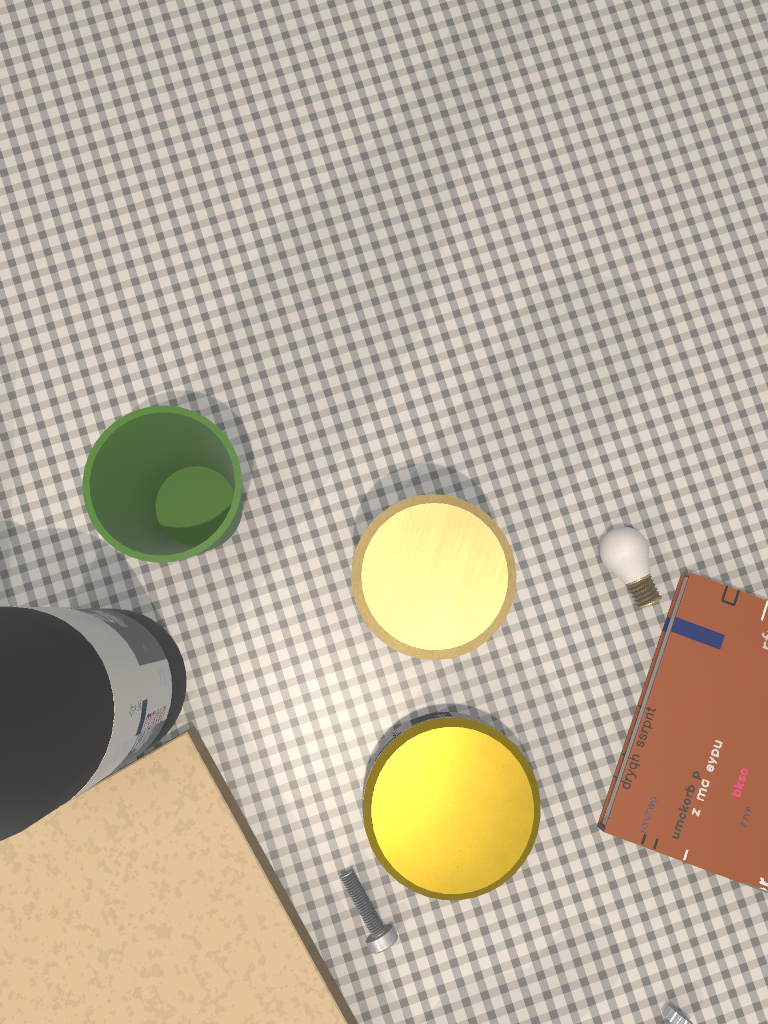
Estimate how far from the lens the bolt at pixel (x=369, y=915) is. Report lengths in centimetres. Format: JSON
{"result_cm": 48.1}
does the camera sit more than 90 cm from the bulb at pixel (x=630, y=563)
Format: JSON
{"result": false}
Along the viewing direction, how far away is the spot at (x=130, y=608)? Report lengths in centimetres. Format: JSON
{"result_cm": 50.3}
